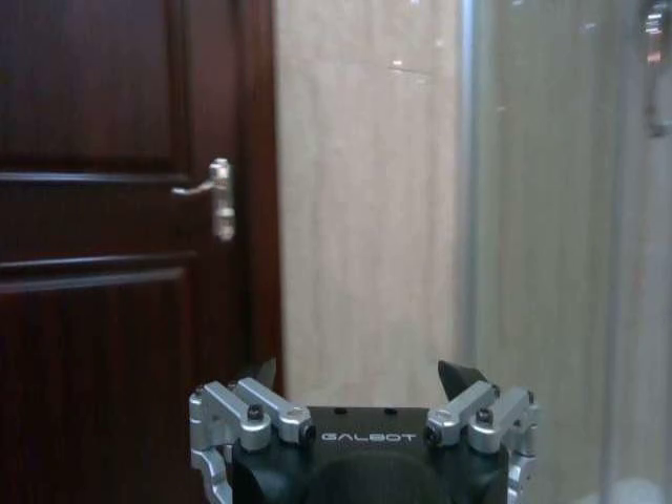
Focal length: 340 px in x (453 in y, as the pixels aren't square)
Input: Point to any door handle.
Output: (216, 193)
